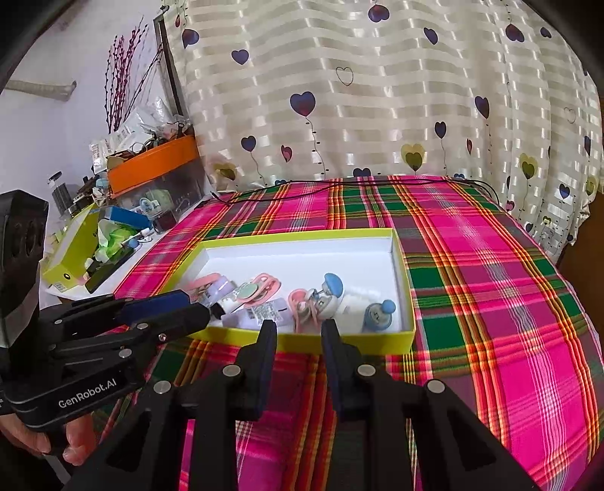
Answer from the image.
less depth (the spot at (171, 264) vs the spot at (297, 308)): the spot at (297, 308)
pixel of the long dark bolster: not in this picture
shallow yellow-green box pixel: (302, 234)
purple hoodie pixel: not in the image
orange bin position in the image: (151, 162)
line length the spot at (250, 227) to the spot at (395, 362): 34.7 centimeters
